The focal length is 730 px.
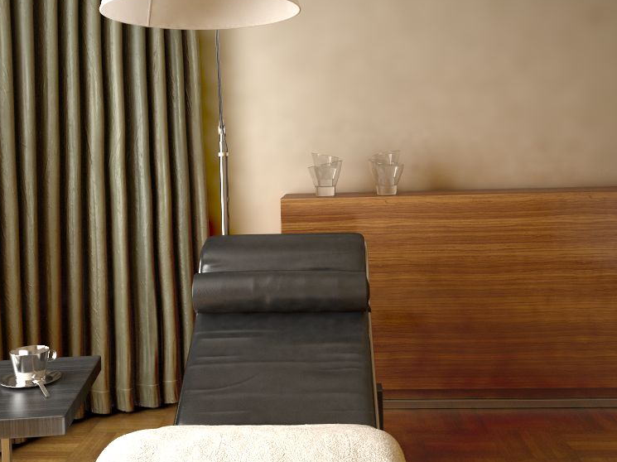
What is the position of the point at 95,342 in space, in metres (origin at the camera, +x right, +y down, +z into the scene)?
(-0.89, 0.46, 3.07)

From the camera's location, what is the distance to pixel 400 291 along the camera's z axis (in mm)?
3093

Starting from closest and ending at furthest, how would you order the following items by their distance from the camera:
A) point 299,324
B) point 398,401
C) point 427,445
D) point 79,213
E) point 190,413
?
point 190,413 → point 299,324 → point 427,445 → point 79,213 → point 398,401

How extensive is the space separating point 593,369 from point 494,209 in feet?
2.55

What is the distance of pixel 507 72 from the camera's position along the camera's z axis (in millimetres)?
3412

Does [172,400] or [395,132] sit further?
[395,132]

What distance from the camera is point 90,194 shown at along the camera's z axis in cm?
300

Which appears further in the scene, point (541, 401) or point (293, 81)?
point (293, 81)

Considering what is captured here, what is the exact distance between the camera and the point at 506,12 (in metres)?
3.38

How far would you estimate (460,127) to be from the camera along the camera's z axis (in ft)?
11.3

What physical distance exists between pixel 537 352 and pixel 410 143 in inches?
42.9

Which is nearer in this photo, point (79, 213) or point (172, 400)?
point (79, 213)

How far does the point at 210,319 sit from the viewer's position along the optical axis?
2411 millimetres

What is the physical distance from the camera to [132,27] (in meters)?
3.03

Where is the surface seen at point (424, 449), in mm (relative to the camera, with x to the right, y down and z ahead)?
(419, 790, 2728)

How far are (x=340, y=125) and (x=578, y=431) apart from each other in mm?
1646

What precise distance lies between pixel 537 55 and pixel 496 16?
27 centimetres

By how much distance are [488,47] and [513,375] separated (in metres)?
1.49

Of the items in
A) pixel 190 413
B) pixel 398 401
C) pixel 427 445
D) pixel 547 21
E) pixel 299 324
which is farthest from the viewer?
pixel 547 21

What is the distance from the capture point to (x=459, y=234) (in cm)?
306

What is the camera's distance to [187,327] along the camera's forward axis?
325cm

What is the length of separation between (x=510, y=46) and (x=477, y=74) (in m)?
0.20

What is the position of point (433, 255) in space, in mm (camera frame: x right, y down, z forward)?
(520, 100, 3072)
